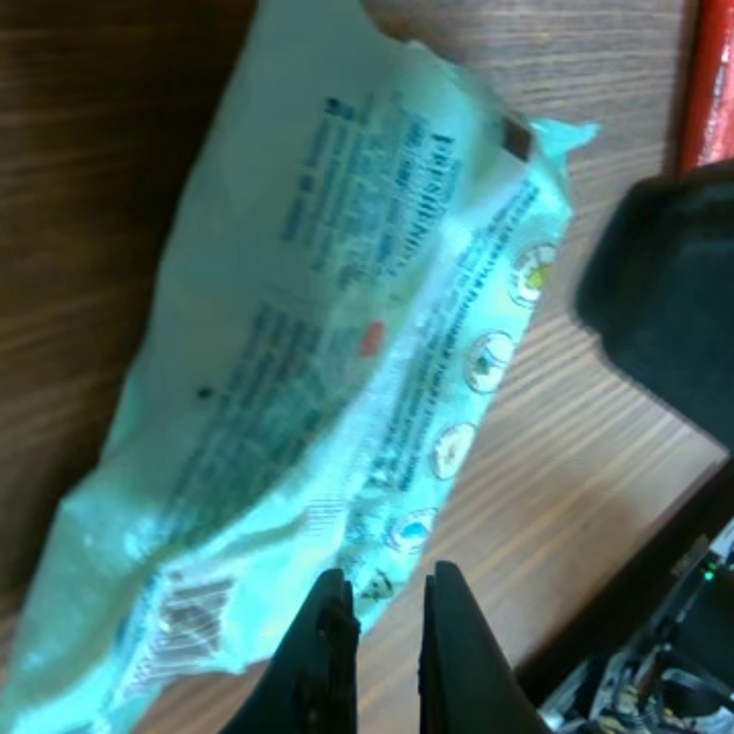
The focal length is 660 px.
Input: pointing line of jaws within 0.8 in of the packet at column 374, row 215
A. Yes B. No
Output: B
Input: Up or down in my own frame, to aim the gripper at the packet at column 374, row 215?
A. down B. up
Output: B
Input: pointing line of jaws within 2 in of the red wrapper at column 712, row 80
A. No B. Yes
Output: A
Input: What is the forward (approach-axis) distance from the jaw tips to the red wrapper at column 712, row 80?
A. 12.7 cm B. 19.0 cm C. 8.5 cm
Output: A
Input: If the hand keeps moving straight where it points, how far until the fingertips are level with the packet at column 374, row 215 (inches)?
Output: 0.6 in.
